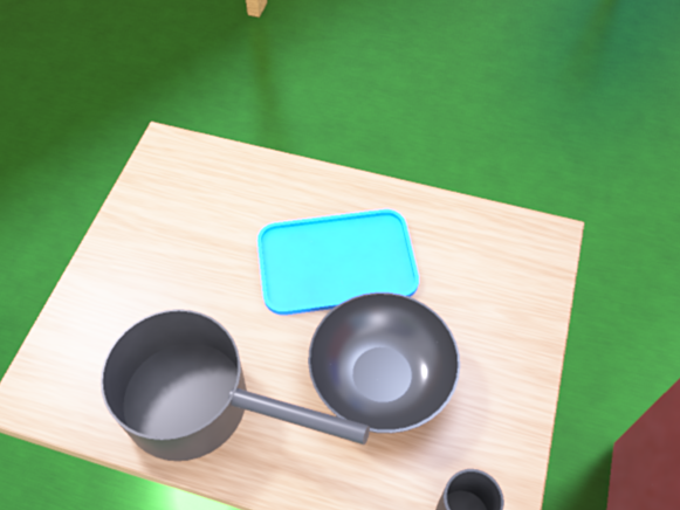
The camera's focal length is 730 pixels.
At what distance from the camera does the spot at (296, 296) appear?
1047 mm

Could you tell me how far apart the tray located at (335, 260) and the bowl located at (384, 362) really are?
175 mm

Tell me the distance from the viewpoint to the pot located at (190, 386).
974 mm

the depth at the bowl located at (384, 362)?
993 mm

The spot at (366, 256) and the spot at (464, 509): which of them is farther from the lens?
the spot at (366, 256)

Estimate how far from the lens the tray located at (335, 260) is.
1080 mm

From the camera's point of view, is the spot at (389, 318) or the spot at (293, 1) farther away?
the spot at (293, 1)

